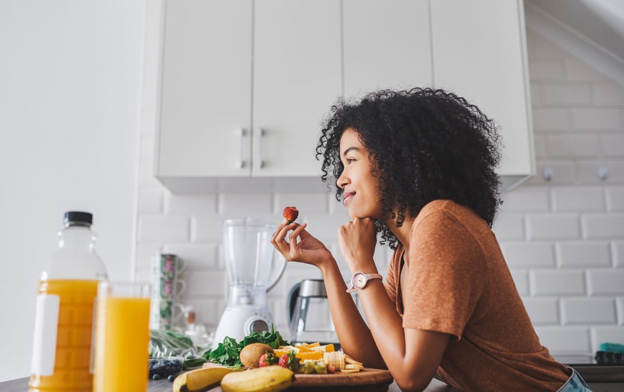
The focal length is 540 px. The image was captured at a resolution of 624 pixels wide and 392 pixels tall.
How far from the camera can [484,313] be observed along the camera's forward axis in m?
1.03

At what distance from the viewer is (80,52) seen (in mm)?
2529

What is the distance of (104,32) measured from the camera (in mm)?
2551

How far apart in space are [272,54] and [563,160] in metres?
1.39

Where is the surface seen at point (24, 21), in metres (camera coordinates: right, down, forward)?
(-1.34, -0.81, 2.52)

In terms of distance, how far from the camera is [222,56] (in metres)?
2.21

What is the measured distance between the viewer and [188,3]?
7.32 ft

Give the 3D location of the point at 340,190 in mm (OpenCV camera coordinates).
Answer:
(86, -16, 1627)

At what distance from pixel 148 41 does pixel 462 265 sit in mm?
2075

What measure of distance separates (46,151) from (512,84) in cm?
204

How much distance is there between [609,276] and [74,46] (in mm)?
2650

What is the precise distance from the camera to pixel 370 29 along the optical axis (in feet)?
7.32

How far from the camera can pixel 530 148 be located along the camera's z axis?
2131 millimetres

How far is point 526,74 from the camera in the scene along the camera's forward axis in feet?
7.17

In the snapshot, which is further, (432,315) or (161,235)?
(161,235)

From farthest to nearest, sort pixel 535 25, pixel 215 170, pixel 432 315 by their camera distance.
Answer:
pixel 535 25 → pixel 215 170 → pixel 432 315

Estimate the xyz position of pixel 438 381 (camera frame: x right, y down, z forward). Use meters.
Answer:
(0.29, 0.43, 1.25)

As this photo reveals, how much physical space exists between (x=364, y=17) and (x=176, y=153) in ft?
3.12

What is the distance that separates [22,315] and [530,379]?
2.09 metres

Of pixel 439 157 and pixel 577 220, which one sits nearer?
pixel 439 157

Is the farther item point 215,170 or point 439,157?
point 215,170

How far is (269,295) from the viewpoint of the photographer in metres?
2.39

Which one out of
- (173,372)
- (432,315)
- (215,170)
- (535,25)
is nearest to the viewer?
(432,315)
